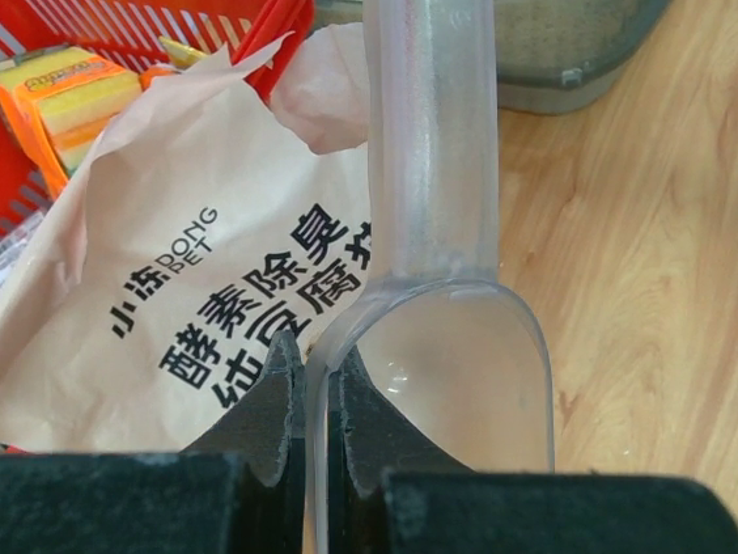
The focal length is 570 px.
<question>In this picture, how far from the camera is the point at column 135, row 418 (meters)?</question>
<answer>0.227 m</answer>
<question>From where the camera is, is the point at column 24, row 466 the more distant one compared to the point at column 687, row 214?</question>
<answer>No</answer>
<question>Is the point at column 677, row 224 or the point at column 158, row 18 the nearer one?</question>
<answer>The point at column 158, row 18</answer>
